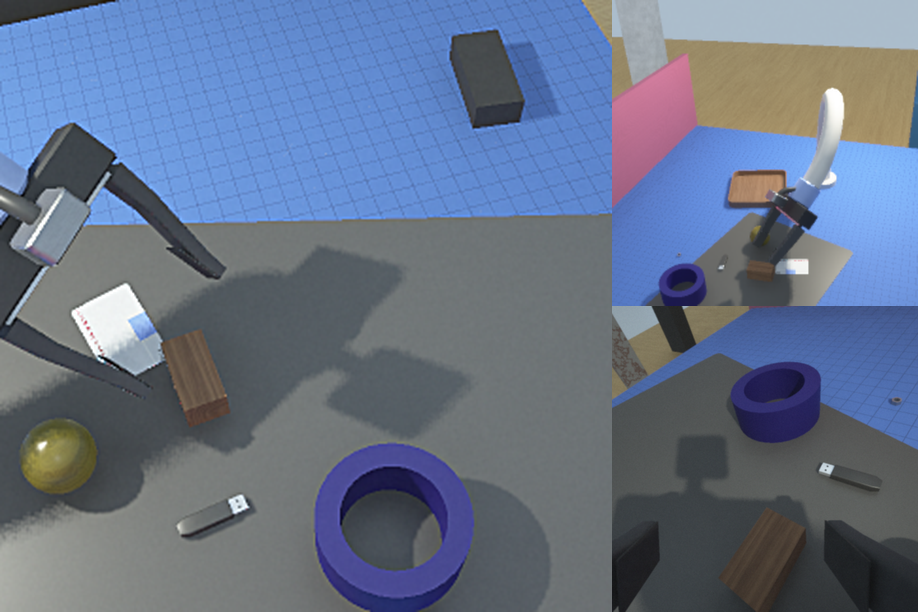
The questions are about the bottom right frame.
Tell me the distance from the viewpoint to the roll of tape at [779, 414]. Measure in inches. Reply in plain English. 9.4 inches from the camera.
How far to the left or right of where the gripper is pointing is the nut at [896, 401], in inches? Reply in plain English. It's 7.6 inches right.
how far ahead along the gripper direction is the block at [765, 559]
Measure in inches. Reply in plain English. Looks like 1.2 inches.
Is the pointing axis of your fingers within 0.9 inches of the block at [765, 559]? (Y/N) N
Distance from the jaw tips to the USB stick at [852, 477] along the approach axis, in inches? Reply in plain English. Approximately 3.4 inches.
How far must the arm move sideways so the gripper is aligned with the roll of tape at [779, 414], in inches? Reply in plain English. 1.7 inches right or so.
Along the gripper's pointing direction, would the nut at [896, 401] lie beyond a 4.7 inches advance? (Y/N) Y
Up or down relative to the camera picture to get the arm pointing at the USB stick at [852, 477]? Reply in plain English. The gripper should go up.
